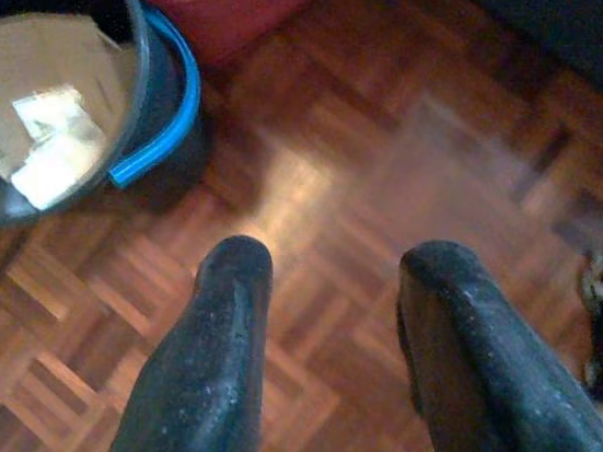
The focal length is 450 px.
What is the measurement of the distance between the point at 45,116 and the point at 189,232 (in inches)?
9.93

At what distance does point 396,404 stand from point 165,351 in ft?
2.111

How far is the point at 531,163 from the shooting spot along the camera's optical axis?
642 mm

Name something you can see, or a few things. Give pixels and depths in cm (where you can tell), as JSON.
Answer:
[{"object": "dark bin", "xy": [159, 95]}, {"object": "parquet floor", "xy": [367, 183], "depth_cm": 67.3}]

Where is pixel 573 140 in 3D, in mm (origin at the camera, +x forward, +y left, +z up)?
(635, -395, 124)

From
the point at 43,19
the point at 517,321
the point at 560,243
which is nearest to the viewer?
the point at 517,321

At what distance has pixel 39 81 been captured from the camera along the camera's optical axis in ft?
1.827

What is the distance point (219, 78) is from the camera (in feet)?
2.333

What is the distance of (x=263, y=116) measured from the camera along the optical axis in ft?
2.297

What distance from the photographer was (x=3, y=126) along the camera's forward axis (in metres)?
0.558

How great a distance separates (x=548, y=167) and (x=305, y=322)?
424 millimetres

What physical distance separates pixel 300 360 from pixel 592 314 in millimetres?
425

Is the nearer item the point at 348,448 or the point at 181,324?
the point at 181,324

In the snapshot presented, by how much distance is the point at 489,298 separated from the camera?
0.235 ft

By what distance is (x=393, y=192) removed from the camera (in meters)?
0.666

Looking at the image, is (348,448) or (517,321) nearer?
(517,321)

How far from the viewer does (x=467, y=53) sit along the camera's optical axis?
66.0 cm

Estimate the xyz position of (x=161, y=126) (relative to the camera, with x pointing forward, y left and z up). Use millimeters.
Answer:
(455, 144, 103)
